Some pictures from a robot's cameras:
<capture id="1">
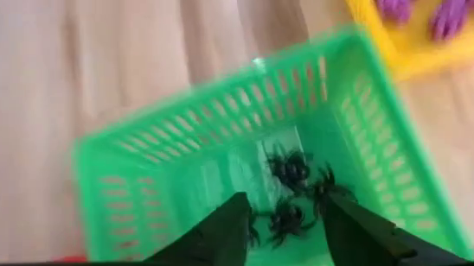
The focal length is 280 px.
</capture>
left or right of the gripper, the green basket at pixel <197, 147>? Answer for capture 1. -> Left.
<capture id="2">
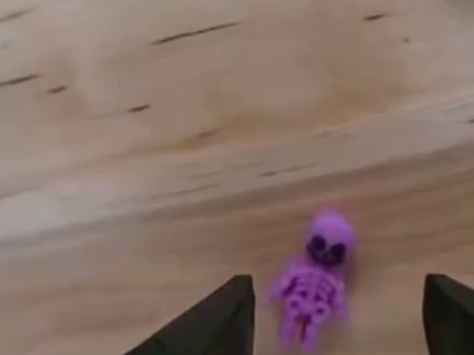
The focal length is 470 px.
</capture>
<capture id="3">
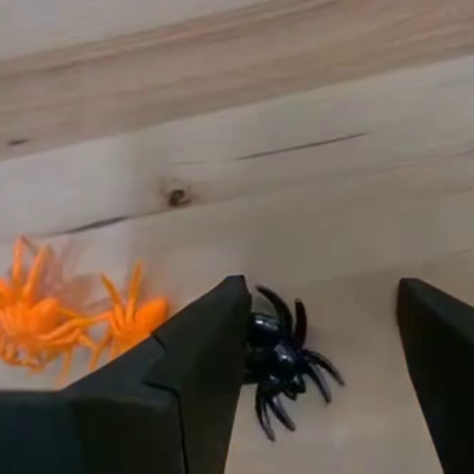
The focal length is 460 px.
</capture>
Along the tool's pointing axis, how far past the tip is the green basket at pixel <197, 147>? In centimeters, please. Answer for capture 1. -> 7.1 centimetres.
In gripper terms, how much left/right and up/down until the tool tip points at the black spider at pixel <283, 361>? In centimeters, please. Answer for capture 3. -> 1.1 centimetres left and 1.3 centimetres down.
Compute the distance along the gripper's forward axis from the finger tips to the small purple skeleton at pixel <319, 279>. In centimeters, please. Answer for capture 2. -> 0.9 centimetres.
